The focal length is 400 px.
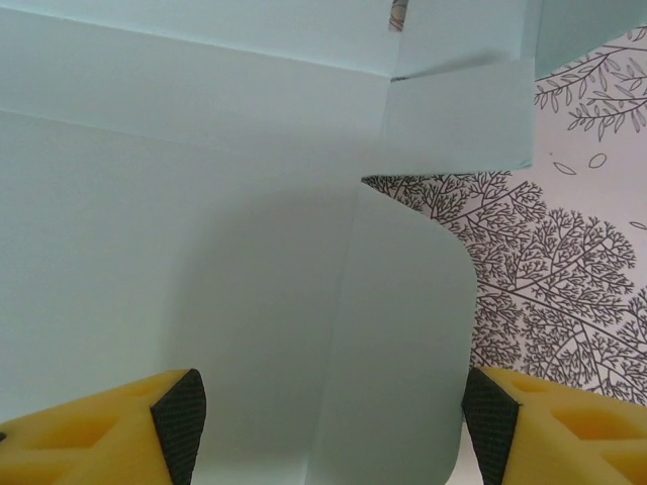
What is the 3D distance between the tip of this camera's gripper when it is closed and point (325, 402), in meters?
0.022

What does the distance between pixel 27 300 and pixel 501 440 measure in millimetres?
134

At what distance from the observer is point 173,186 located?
0.417ft

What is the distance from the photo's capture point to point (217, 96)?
0.439 feet

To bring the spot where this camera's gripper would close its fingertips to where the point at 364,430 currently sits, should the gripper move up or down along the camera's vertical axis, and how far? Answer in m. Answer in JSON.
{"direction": "down", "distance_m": 0.018}

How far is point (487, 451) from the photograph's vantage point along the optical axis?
0.083 meters

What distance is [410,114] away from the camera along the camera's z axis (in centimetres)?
13.4

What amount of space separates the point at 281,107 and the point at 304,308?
6.8cm

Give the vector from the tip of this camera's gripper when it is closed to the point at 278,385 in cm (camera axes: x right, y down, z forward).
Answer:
(-1.6, 0.7, 1.9)

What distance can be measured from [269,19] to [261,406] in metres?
0.131

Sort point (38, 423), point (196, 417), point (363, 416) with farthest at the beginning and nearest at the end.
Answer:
point (363, 416) > point (196, 417) > point (38, 423)

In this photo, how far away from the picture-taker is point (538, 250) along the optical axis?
124 mm

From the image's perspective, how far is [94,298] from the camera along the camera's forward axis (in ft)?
0.390

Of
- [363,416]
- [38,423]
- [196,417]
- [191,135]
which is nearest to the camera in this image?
[38,423]

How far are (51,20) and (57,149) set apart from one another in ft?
0.165

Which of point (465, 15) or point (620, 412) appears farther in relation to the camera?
point (465, 15)

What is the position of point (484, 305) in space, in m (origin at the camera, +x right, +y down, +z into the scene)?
(0.048, 0.019, 0.120)

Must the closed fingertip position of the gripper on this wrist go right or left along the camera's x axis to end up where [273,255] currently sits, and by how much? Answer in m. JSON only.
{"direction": "left", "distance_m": 0.018}

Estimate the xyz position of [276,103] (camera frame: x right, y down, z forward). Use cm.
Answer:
(-1.7, -4.7, 13.4)

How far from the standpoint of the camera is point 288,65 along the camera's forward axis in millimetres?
137

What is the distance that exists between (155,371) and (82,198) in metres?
0.060

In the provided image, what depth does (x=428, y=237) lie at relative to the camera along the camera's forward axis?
12.3 centimetres

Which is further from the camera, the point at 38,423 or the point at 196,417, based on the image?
the point at 196,417

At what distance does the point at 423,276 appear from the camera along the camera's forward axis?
0.394 ft

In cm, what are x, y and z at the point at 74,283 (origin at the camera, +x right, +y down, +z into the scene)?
(-7.8, 1.2, 12.0)

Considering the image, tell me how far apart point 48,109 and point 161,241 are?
6.3 cm

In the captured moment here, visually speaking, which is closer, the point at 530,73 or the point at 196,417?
the point at 196,417
